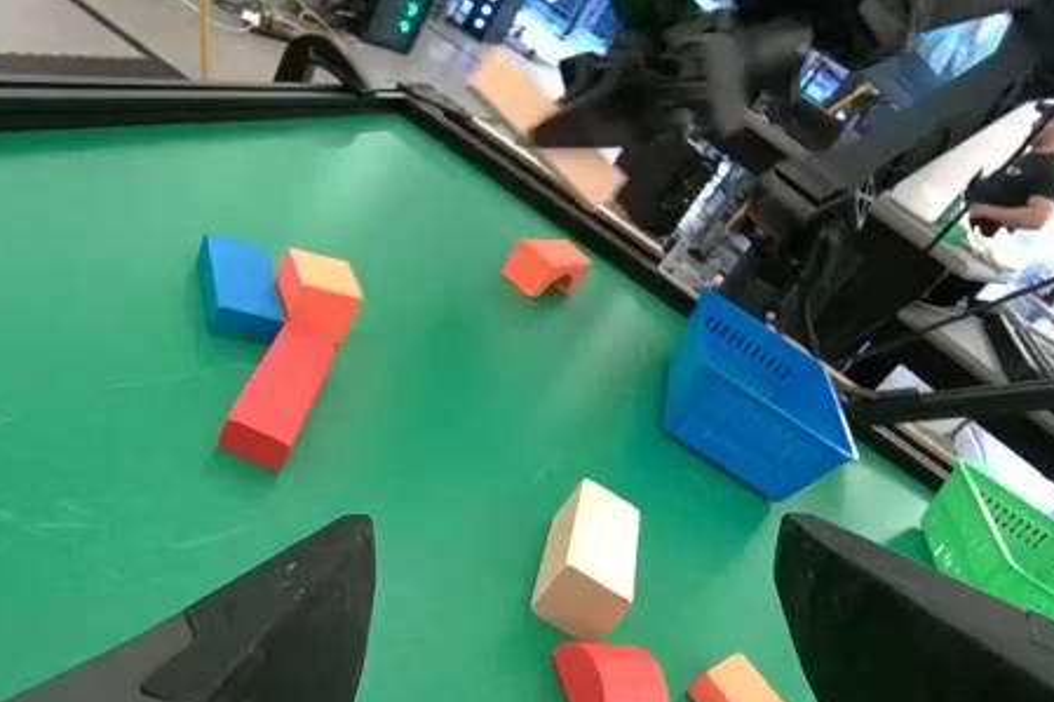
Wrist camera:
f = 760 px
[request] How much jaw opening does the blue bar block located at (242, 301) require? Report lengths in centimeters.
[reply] 3.1 cm
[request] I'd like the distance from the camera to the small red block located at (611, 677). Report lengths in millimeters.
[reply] 262 mm
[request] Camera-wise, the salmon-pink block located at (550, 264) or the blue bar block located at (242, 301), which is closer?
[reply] the blue bar block
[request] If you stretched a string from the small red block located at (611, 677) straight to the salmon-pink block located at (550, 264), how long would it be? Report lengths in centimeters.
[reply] 33.3 cm
